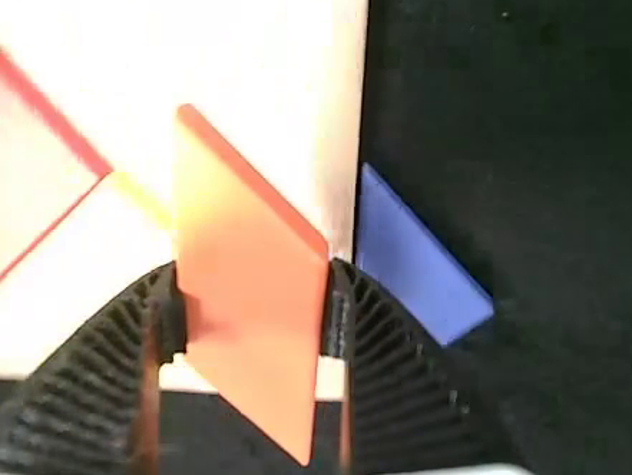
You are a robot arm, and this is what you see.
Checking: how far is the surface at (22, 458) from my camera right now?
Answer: Close to 0.082 m.
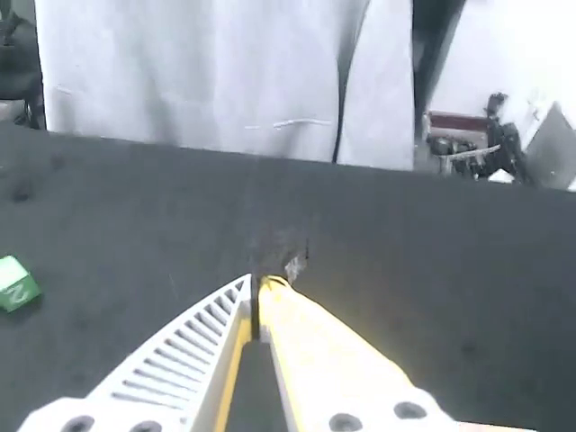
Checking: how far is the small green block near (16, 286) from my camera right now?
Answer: Close to 0.374 m.
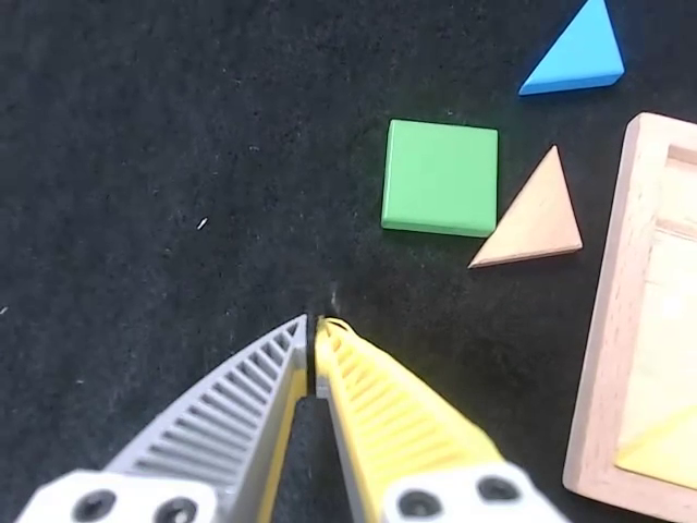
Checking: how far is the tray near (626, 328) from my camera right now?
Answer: Close to 0.144 m.
